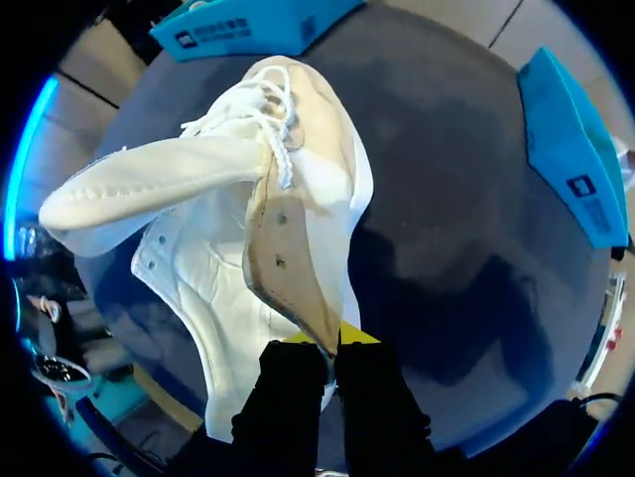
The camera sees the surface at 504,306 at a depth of 8.2 inches.
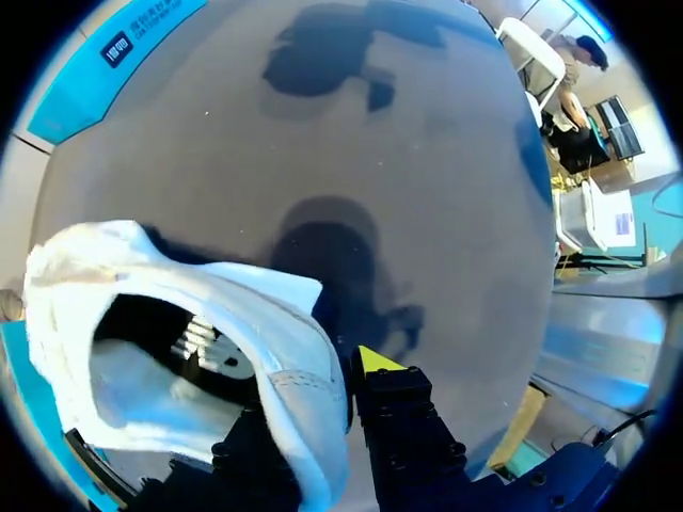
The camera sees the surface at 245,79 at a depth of 6.1 inches.
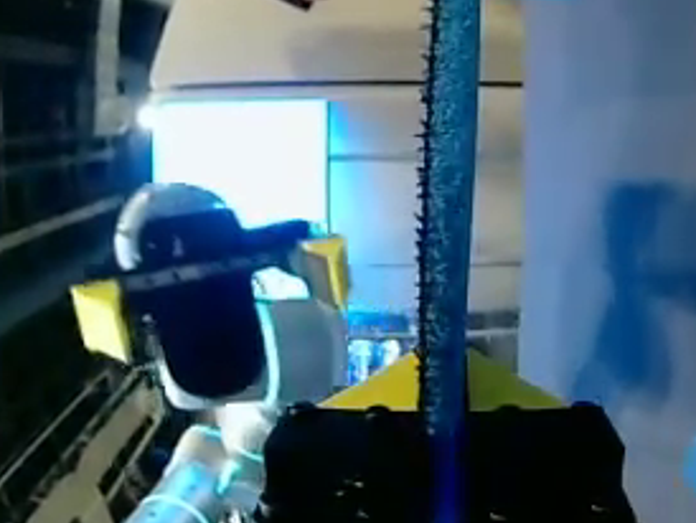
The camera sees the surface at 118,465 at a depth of 216.5 inches.
